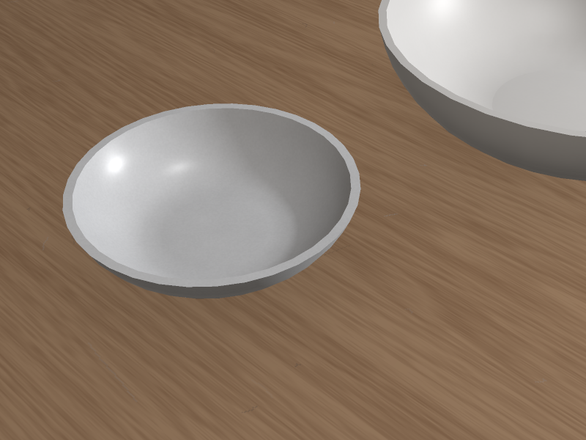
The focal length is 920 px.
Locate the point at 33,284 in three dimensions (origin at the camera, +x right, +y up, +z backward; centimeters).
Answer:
(-8.3, -2.0, -29.4)

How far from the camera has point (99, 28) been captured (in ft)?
1.392

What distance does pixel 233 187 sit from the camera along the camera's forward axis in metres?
0.324

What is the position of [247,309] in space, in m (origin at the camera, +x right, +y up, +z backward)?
(-0.014, -0.028, -0.283)

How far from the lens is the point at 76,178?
0.298 meters

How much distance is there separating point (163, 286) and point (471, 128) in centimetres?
11.2

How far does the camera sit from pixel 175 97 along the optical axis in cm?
37.8

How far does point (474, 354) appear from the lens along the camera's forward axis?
26.7cm

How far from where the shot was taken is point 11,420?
0.830ft

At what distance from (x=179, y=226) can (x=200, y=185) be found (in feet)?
0.075

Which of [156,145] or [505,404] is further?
[156,145]

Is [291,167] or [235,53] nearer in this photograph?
[291,167]

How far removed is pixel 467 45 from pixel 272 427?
0.200 m

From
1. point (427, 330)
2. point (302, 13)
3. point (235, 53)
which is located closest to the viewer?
point (427, 330)

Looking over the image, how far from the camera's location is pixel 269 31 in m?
0.419

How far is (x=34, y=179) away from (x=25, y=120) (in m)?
0.041

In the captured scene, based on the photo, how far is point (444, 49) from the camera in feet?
1.228
